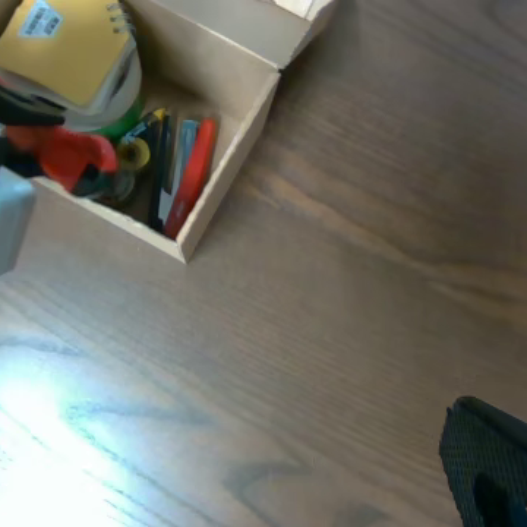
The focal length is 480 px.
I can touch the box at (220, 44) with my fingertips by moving 0.2 cm to the right, 7.1 cm up and 27.9 cm forward.
